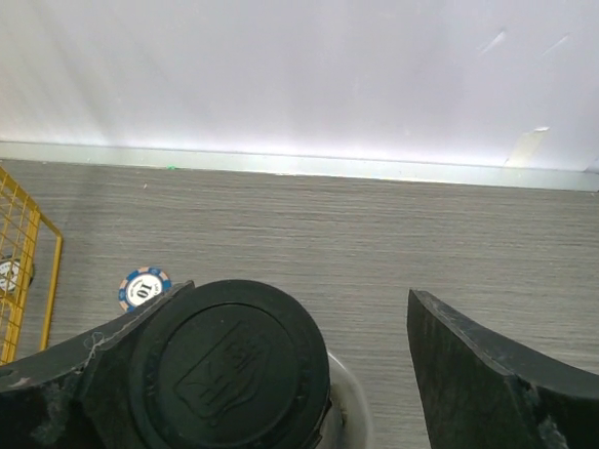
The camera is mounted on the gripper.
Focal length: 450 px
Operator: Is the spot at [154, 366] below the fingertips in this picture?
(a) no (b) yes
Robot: (b) yes
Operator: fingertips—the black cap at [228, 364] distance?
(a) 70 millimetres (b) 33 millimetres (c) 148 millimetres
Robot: (a) 70 millimetres
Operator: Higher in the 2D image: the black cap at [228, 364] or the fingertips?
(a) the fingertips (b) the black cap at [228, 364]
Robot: (a) the fingertips
